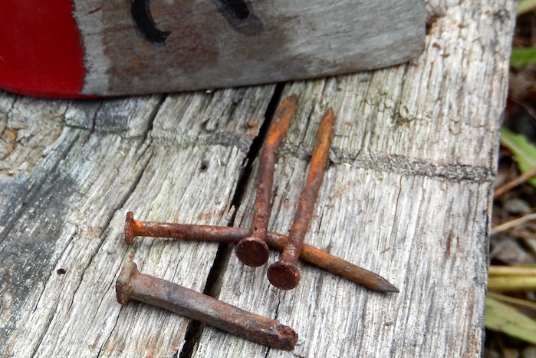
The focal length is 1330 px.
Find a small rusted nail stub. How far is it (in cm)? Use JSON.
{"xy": [202, 309], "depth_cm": 33.0}
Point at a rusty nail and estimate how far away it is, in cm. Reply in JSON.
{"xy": [270, 238], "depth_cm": 34.6}
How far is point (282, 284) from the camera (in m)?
0.336
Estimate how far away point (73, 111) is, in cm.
38.8
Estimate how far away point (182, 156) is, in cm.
37.6
